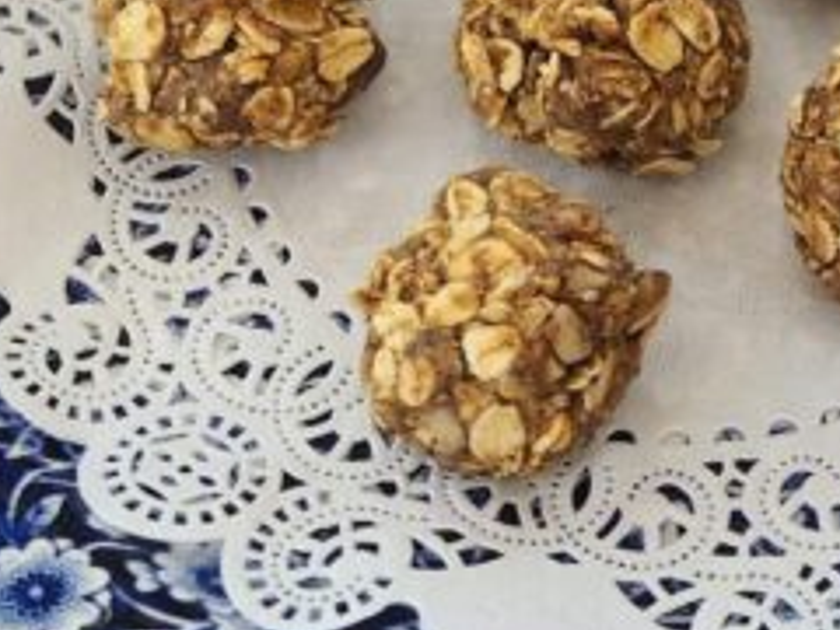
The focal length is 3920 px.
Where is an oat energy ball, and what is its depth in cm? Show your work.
Position in the image: (505, 327)
Edges: (418, 442), (593, 208)
Apparent size = √((593 − 418)² + (442 − 208)²) = 292 px
Actual size ≈ 4.0 cm
Distance = focal length × actual size ÷ apparent size = 3920 × 4.0 ÷ 292 = 53.7 cm
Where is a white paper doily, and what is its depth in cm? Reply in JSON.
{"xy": [750, 369], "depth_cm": 56.5}
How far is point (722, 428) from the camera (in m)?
0.56
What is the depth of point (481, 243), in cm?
54.4
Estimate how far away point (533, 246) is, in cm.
54.3
